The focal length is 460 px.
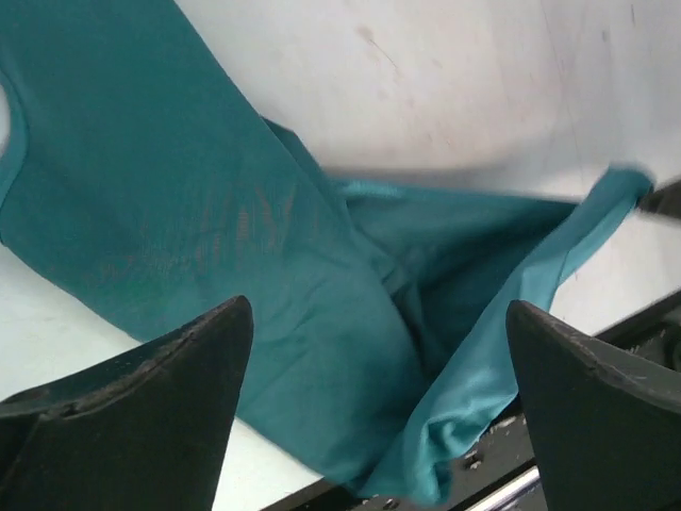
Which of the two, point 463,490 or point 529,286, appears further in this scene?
point 463,490

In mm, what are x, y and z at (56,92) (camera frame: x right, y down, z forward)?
(-134, -77, 228)

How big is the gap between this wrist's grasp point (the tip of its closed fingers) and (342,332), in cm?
14.1

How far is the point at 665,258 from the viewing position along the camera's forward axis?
1.380ft

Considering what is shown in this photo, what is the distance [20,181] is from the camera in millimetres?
225

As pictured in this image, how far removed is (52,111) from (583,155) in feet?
1.243

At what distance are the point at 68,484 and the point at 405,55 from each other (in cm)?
31.2

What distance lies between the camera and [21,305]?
234 millimetres

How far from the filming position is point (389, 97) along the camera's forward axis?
0.309m

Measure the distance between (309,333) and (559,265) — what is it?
155mm

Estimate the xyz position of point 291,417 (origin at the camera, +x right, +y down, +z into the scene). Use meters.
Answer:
(-0.029, 0.098, 0.278)

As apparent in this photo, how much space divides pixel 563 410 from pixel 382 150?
0.771ft

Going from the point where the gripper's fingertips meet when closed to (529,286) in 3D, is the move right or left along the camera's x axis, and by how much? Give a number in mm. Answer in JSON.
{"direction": "right", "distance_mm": 98}

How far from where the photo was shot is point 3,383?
0.231 meters

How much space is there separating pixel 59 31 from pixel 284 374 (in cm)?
20.8

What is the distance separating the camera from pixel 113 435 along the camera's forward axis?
78mm

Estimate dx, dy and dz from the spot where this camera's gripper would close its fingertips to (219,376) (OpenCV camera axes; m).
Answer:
(-0.044, 0.014, -0.024)

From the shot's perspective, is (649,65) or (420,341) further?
(649,65)

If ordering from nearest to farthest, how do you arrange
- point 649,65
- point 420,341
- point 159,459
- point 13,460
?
1. point 13,460
2. point 159,459
3. point 420,341
4. point 649,65

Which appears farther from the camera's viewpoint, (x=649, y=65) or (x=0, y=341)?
(x=649, y=65)

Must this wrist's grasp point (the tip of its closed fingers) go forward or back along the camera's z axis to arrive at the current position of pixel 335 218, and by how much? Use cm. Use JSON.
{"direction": "forward", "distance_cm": 13.1}

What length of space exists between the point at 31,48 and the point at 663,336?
0.522m

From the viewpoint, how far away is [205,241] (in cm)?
25.8

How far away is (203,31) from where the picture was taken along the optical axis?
0.266 meters

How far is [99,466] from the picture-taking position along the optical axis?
0.074m

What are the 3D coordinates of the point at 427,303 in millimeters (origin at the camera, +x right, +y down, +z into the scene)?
(61, 34, 317)

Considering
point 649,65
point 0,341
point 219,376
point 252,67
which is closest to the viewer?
point 219,376
